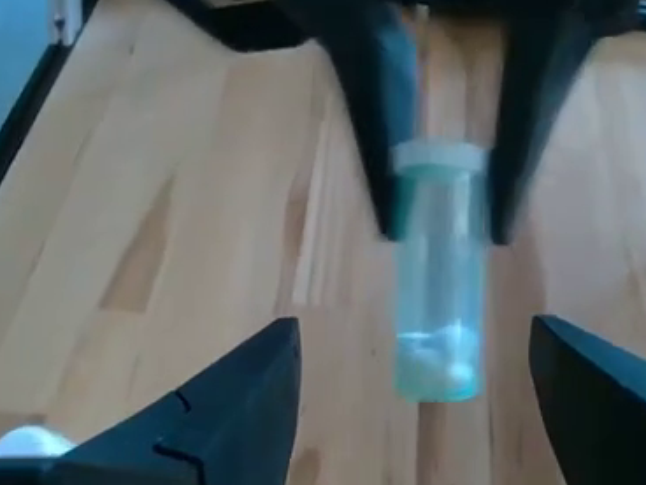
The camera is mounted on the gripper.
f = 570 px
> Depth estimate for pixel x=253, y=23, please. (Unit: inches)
7.1 inches
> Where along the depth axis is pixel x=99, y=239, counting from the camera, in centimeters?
41.8 centimeters
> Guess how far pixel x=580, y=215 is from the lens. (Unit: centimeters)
43.0 centimeters
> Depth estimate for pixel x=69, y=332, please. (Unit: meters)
0.379 meters
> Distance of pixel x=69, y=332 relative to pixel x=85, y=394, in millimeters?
44 millimeters
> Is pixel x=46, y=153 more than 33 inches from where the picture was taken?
No
